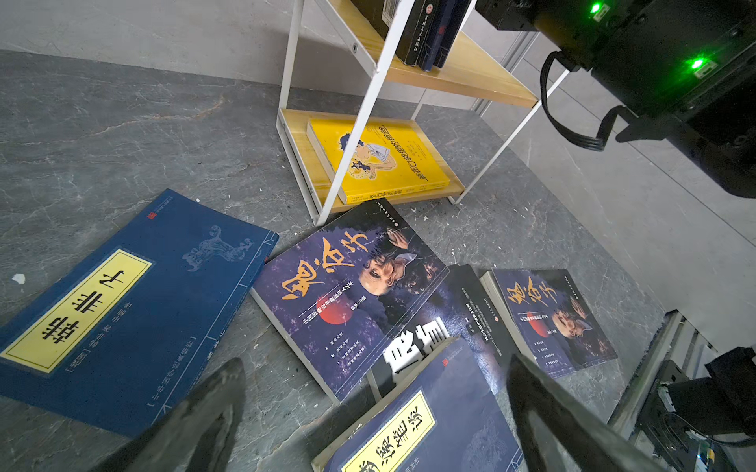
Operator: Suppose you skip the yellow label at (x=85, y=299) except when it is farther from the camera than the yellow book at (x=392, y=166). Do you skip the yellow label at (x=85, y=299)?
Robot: Yes.
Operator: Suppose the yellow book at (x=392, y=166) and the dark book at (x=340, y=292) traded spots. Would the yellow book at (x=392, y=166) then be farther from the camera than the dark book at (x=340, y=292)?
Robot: No.
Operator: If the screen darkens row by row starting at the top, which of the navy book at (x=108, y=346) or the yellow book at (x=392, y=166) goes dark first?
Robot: The yellow book.
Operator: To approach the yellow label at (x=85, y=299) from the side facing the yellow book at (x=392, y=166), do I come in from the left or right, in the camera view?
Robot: Right.
